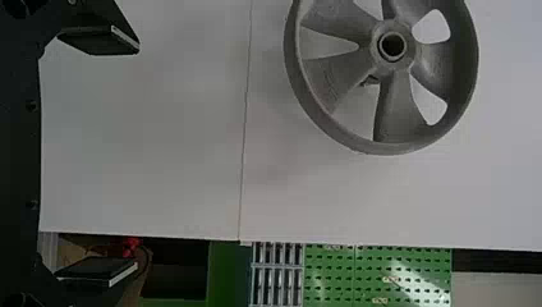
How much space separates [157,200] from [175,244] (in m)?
0.730

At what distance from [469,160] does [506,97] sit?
5.26 inches

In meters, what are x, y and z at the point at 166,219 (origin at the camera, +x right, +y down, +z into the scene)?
(-0.172, 0.103, 0.450)

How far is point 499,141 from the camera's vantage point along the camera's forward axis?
1.585 feet

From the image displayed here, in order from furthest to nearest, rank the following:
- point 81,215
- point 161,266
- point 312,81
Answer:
point 161,266 → point 81,215 → point 312,81

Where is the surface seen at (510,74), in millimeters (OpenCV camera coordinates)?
(427, -146, 489)

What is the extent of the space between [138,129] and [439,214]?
0.529 m

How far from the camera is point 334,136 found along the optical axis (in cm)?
36.4

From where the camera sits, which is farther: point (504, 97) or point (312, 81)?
point (504, 97)

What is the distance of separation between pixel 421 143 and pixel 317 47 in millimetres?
234

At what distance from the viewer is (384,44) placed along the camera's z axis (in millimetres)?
374

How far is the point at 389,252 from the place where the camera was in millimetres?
1273

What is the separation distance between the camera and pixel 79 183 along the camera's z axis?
0.446m

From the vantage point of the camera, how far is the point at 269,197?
459 millimetres

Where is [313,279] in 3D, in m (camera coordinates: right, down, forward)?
(0.188, 0.559, 1.245)

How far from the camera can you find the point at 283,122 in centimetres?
46.7

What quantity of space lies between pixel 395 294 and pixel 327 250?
0.368m

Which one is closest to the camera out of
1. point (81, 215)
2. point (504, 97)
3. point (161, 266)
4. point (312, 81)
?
point (312, 81)

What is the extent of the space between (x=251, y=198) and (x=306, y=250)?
0.920 m

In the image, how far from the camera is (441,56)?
415 millimetres

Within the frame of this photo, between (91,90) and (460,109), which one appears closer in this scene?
(460,109)

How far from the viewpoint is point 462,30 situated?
1.338 ft

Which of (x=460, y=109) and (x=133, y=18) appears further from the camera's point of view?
(x=133, y=18)
